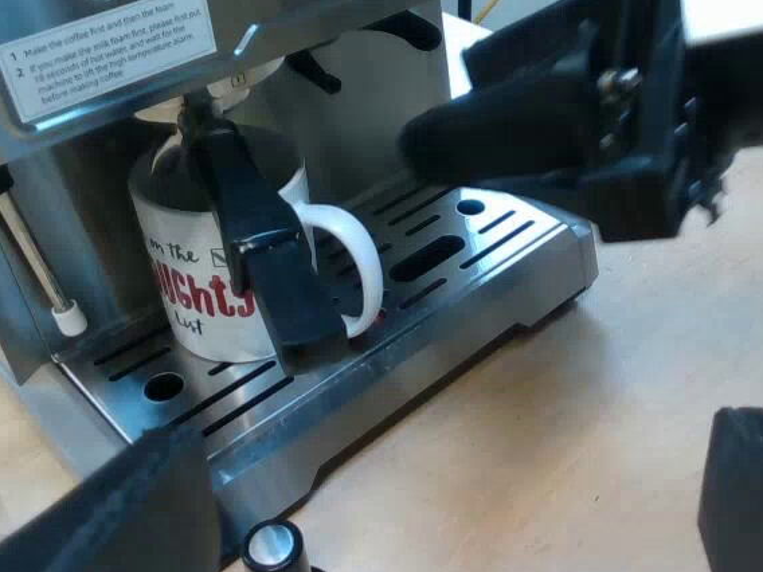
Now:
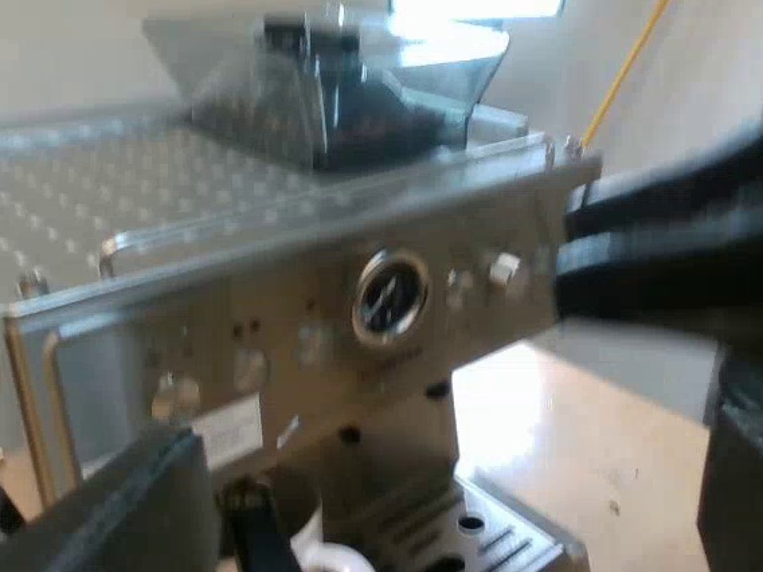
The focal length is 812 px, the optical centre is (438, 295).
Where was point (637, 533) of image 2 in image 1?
hidden
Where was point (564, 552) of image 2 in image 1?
[569, 229]
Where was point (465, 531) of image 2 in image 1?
[464, 216]
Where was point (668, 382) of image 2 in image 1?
hidden
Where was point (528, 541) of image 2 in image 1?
[530, 223]
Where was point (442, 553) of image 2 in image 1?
[442, 235]
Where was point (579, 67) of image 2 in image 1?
out of view
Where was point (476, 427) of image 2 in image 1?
hidden
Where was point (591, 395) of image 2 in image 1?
hidden
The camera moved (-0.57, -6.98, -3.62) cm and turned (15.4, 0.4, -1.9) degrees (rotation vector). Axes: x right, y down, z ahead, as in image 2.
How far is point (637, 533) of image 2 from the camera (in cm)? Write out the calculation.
Same point in image 1: hidden, so can't triangulate
Depth ~ 63.2 cm
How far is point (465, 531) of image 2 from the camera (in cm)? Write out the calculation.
Same point in image 1: (464, 216)
Lens distortion: small
Corrected for the turn = (464, 216) rotated by (-15.4, -0.4, 1.9) degrees = (457, 437)
Disparity in y = 437 - 531 = -94 px
Pixels from centre = 437 - 295 = 142 px
Depth = (focal length * move down - pixels from centre * move ahead) / disparity = (812 * (-6.98) - 142 * (-3.62)) / (-94) = (-5667.76 - (-514.04)) / (-94) = -5153.72 / (-94) = 54.8 cm
